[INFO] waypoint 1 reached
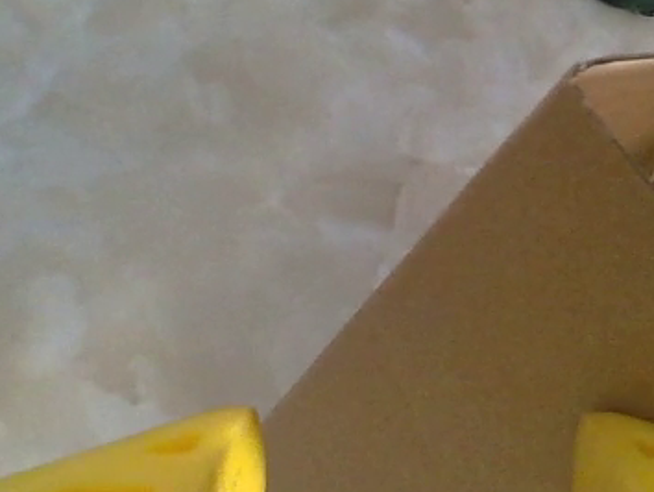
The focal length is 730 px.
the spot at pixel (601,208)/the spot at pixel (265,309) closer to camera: The spot at pixel (601,208)
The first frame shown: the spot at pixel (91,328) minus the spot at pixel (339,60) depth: -60 mm
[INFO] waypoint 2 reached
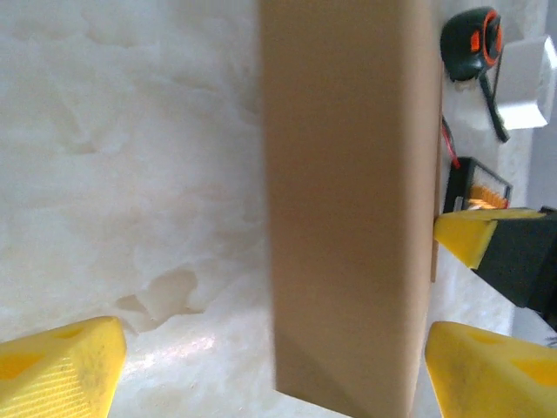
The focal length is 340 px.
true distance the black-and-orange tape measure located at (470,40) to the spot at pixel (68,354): 350 mm
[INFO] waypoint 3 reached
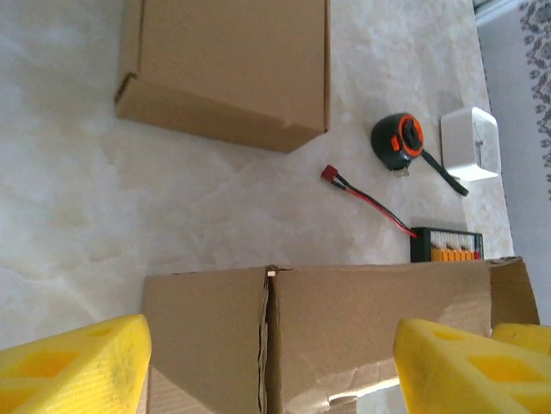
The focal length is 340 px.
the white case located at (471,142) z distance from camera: 430 mm
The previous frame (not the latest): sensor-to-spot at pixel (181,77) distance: 159 mm
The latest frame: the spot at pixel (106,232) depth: 219 mm
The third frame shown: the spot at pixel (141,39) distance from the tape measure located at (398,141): 262 mm
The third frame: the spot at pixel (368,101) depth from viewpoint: 383 mm
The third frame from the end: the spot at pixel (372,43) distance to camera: 269 mm
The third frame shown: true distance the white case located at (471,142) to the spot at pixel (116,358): 475 mm
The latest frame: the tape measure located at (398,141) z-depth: 351 mm
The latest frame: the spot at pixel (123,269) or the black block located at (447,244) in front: The spot at pixel (123,269)
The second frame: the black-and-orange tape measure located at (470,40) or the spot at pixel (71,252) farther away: The black-and-orange tape measure located at (470,40)
